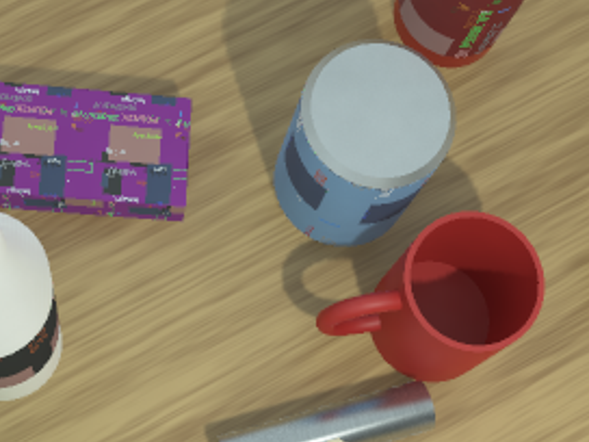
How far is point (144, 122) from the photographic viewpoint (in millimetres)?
682

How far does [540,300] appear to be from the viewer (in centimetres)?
62.1

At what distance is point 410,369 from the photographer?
2.218ft

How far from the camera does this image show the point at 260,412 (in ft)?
2.216
